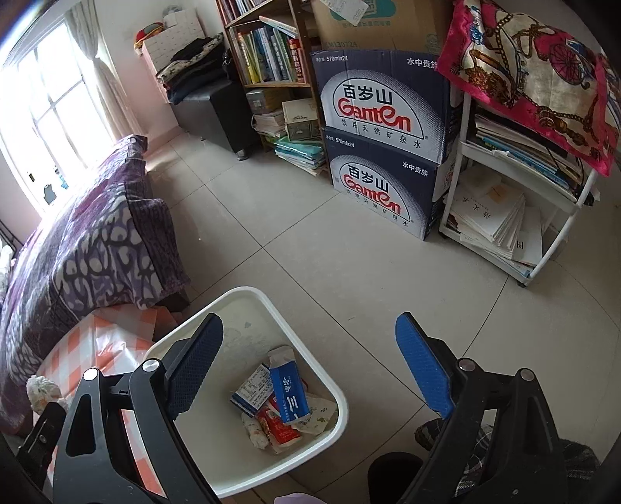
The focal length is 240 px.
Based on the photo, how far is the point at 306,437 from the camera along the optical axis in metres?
0.350

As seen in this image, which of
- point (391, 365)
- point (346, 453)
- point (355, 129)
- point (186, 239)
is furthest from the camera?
point (186, 239)

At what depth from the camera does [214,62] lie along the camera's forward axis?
112.4 centimetres

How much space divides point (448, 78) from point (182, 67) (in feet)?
5.156

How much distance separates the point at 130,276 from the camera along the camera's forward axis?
14.95 inches

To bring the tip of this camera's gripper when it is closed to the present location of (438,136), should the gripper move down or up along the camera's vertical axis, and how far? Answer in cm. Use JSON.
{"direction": "up", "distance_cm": 26.7}

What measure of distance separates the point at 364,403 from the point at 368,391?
0.089 feet

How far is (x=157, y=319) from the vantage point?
1.532 feet

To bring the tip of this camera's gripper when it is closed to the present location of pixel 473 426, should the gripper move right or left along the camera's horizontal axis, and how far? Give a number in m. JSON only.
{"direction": "right", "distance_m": 0.043}

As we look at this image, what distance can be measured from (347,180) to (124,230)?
2.028ft

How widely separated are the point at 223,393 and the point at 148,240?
35.8cm

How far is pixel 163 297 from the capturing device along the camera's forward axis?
1.489 feet

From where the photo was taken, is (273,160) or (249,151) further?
(249,151)

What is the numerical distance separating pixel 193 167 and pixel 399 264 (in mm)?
1224

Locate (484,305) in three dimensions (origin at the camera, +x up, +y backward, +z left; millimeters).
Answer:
(-125, -452, -415)

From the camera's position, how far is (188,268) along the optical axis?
2.338ft

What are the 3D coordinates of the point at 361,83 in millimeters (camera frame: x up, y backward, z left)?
(376, -424, -113)

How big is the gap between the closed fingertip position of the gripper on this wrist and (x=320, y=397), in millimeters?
341

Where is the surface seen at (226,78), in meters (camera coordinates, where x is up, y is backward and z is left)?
(1.025, -1.060, 0.495)

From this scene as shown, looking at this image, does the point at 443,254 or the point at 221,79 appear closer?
the point at 443,254

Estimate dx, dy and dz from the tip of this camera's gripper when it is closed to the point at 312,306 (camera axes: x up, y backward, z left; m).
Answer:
(-0.088, -0.427, -0.003)

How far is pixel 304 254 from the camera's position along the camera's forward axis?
65.5cm

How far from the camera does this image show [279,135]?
0.849 m

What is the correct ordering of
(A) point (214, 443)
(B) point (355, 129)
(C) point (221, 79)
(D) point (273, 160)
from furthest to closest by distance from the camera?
(C) point (221, 79) → (D) point (273, 160) → (B) point (355, 129) → (A) point (214, 443)

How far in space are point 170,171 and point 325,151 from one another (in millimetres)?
1132

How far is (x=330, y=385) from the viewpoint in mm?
206

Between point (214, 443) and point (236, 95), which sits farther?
point (236, 95)
